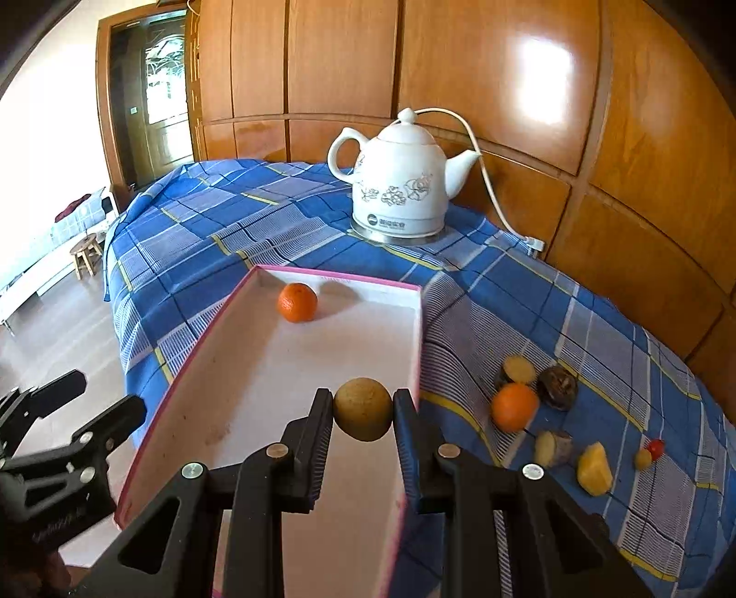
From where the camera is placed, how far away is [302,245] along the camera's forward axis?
15.42 inches

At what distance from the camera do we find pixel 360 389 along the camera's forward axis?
113mm

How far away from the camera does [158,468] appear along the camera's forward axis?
16.0cm

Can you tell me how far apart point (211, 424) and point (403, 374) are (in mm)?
169

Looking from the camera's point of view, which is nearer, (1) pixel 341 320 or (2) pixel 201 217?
(1) pixel 341 320

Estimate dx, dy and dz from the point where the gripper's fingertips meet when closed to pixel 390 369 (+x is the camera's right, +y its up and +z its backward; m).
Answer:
(0.024, -0.006, -0.116)

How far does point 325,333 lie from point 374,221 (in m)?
0.205

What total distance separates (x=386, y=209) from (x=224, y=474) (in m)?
0.369

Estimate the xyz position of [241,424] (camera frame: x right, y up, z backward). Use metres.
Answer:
(-0.096, -0.082, -0.200)

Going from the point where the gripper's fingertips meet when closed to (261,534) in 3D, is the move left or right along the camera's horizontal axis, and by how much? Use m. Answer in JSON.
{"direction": "left", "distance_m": 0.023}

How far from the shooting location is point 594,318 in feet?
1.044

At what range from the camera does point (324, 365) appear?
0.246 m

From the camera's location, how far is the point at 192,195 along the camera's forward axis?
59.0 cm

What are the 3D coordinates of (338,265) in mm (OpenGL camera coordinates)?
(-31, 72, -358)

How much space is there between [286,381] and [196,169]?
31.82 inches

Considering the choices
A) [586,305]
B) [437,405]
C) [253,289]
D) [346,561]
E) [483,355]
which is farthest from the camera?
[586,305]

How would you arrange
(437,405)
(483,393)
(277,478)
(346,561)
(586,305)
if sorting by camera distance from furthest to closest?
(586,305) > (483,393) > (437,405) > (346,561) > (277,478)

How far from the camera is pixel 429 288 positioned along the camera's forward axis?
1.028 feet

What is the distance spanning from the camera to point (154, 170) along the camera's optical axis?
9.181ft

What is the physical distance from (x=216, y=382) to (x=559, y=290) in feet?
1.529

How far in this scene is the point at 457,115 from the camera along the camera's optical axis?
377 mm

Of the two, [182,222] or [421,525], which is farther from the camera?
[182,222]

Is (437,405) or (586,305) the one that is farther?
(586,305)

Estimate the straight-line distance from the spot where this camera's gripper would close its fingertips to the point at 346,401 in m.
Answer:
0.020

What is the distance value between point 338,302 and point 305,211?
244 mm

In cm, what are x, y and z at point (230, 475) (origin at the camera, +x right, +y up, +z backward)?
(-3.9, -4.5, -6.8)

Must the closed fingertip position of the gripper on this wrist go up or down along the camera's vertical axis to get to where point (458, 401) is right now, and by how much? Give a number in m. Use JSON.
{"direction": "down", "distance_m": 0.025}
